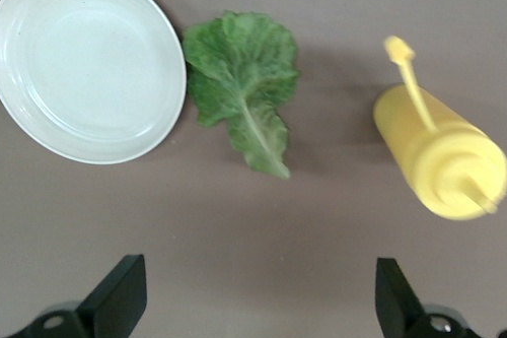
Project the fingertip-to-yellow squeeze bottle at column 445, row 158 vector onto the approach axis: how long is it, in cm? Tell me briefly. Roughly 9.0 cm ahead of the tips.
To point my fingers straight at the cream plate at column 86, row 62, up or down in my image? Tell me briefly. Up, in its own frame.
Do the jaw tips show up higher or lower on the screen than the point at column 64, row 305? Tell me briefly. The jaw tips are higher in the image.
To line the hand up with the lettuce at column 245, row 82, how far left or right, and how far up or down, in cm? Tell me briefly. That's 3.1 cm left and 7.4 cm up.
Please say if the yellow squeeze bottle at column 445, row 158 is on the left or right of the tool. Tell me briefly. Right!
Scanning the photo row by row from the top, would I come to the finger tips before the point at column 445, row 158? No.
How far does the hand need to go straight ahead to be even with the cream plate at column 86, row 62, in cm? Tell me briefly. Estimated 25.6 cm.
